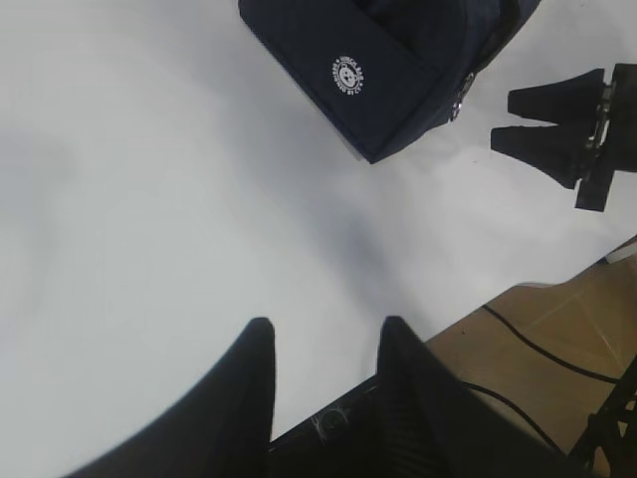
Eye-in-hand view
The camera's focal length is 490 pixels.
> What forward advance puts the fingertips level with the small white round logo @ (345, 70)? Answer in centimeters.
36.4 centimeters
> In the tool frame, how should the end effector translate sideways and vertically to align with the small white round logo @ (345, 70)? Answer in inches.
0.8 inches to the right, 1.7 inches up
